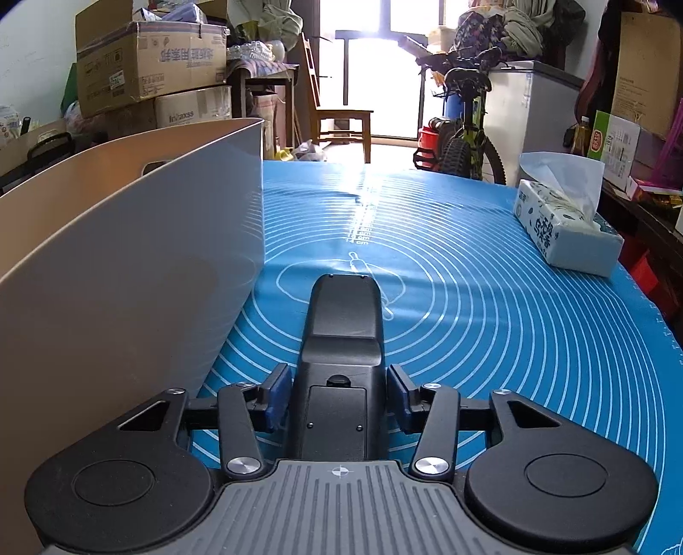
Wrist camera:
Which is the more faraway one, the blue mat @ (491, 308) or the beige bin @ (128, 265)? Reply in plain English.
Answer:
The blue mat is the more distant one.
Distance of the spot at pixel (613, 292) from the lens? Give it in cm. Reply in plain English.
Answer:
23.9 cm or so.
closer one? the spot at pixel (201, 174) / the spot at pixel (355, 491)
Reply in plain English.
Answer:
The spot at pixel (355, 491) is closest.
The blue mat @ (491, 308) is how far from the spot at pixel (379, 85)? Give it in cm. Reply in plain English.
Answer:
Somewhere around 304.4 cm.
